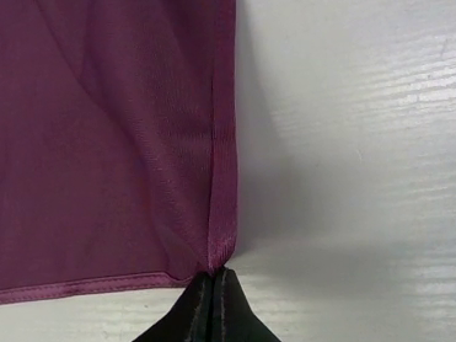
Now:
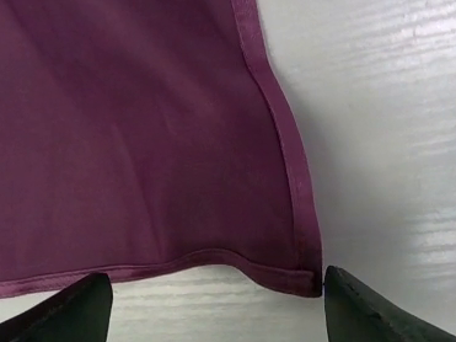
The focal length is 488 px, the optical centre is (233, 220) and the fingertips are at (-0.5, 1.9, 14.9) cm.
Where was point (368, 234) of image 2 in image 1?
[368, 265]
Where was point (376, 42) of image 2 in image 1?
[386, 104]
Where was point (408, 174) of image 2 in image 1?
[410, 215]
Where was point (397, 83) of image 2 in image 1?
[403, 138]
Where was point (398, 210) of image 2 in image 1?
[399, 246]
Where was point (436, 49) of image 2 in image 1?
[436, 113]
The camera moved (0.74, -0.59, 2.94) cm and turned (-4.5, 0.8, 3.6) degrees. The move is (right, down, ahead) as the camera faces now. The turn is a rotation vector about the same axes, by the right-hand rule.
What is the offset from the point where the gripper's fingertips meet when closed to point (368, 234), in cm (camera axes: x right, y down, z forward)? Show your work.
In image 1: (368, 265)
Lens distortion: small
Corrected for the turn = (368, 265) rotated by (4.5, -0.8, -3.6) degrees = (362, 218)
Shift in y = 218 − 234 = -16 px
Pixels from centre = 218 − 220 = -2 px
Depth = (focal length × move down − pixels from centre × move ahead) ÷ shift = (488 × (-0.59) − (-2) × 2.94) ÷ (-16) = (-287.92 − (-5.88)) ÷ (-16) = -282.04 ÷ (-16) = 17.6 cm
Right of the camera = (x − centre x) × depth ÷ focal length = (368 − 233) × 17.6 ÷ 488 = 4.9 cm
Down from the camera = (y − centre y) × depth ÷ focal length = (234 − 220) × 17.6 ÷ 488 = 0.5 cm
From the fingertips = (right, down, depth) − fingertips = (4.9, 0.5, 17.6) − (-0.5, 1.9, 14.9) = (5.4, -1.4, 2.7) cm
If I closed now, would that point be between the fingertips? no
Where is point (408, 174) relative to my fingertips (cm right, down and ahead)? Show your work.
In image 1: (410, 215)
Lens distortion: small
Corrected for the turn = (410, 215) rotated by (4.5, -0.8, -3.6) degrees = (401, 166)
Shift in y = 166 − 174 = -8 px, too small to triangulate
Depth ≈ 16.4 cm
Right of the camera = (x − centre x) × depth ÷ focal length = (408 − 233) × 16.4 ÷ 488 = 5.9 cm
Down from the camera = (y − centre y) × depth ÷ focal length = (174 − 220) × 16.4 ÷ 488 = -1.5 cm
From the fingertips = (right, down, depth) − fingertips = (5.9, -1.5, 16.4) − (-0.5, 1.9, 14.9) = (6.4, -3.4, 1.5) cm
If I closed now, would that point be between the fingertips? no
